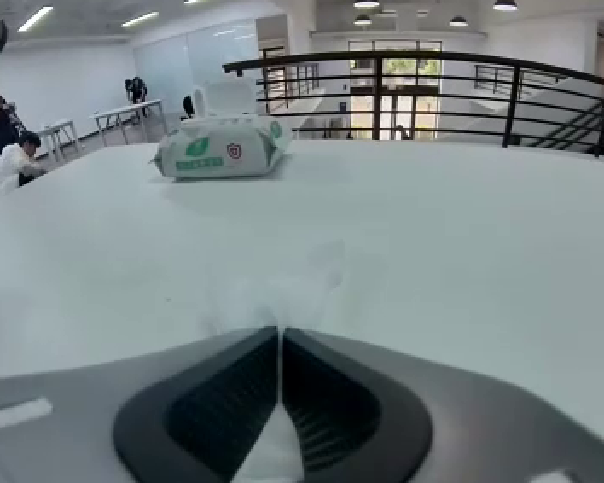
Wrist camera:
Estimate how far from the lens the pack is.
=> 28.7 cm.
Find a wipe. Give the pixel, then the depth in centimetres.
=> (270,285), 17.0 cm
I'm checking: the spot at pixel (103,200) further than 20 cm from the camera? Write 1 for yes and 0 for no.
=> 1
